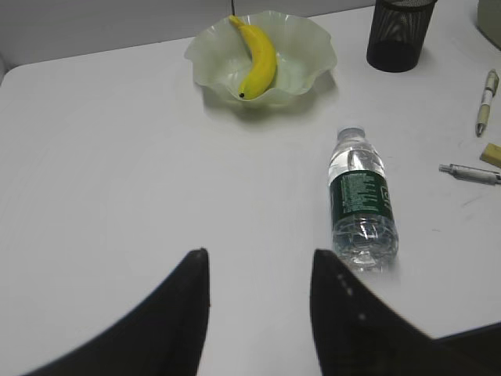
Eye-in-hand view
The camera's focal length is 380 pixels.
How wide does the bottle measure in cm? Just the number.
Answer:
5.4
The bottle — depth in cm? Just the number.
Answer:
34.9
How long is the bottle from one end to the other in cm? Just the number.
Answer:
15.9
